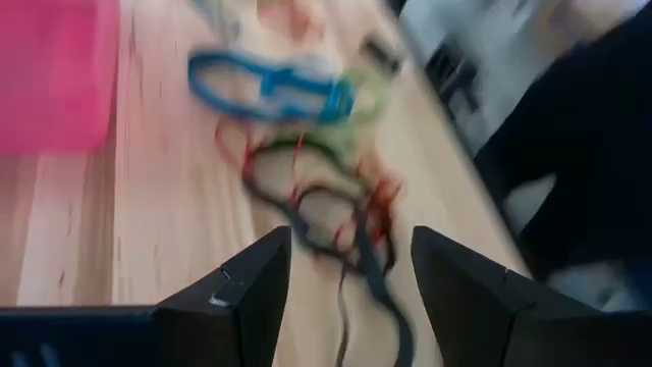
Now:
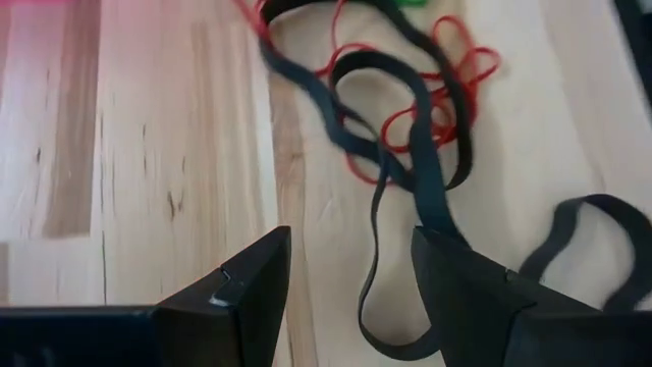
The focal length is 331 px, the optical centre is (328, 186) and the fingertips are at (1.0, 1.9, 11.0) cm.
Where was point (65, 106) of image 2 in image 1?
[86, 238]
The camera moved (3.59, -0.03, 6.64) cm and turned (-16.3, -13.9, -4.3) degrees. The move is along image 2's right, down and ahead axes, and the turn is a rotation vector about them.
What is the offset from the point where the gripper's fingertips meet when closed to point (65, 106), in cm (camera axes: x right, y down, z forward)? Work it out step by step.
Match in image 1: (86, 238)
Lens distortion: small
Corrected for the turn = (86, 238) rotated by (16.3, 13.9, 4.3) degrees = (193, 129)
Shift in x = 193 - 65 = 128 px
Pixels from centre = 193 - 328 = -135 px
Depth = (focal length * move right - pixels from centre * move ahead) / shift = (331 * 3.59 - (-135) * 6.64) / 128 = (1188.29 - (-896.4)) / 128 = 2084.69 / 128 = 16.3 cm
Right of the camera: about -13.1 cm
Down from the camera: about -4.0 cm
From the fingertips = (right, down, depth) - fingertips = (-13.1, -4.0, 16.3) - (1.0, 1.9, 11.0) = (-14.1, -5.9, 5.3) cm
Would closing now pinch that exact spot? no
